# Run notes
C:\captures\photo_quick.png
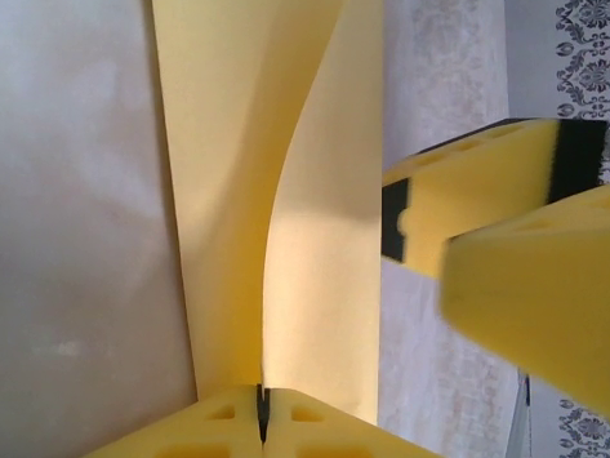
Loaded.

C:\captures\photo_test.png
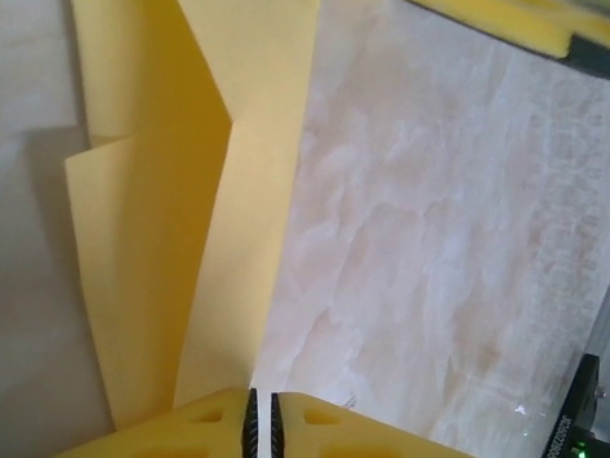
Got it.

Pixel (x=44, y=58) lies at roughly 63 mm from the camera.
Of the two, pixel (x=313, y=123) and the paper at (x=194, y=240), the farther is pixel (x=313, y=123).
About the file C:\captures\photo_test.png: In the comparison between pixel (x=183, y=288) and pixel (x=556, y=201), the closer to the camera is pixel (x=183, y=288).
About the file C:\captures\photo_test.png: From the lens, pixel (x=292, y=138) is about 99 mm away.
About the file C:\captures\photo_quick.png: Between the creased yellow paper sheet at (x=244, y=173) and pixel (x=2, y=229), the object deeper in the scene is the creased yellow paper sheet at (x=244, y=173).
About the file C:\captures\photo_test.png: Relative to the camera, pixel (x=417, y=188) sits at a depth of 152 mm.
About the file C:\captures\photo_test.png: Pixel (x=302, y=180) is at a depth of 109 mm.
